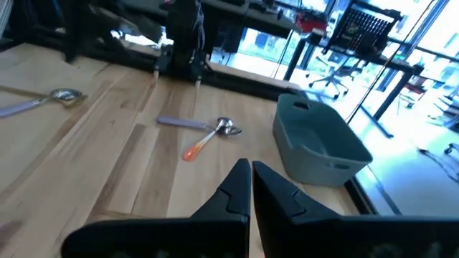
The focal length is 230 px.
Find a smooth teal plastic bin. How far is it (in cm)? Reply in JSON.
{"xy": [314, 156], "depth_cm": 37.1}
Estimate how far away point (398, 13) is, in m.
1.994
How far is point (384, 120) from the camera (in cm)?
324.4
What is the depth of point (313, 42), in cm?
228.8
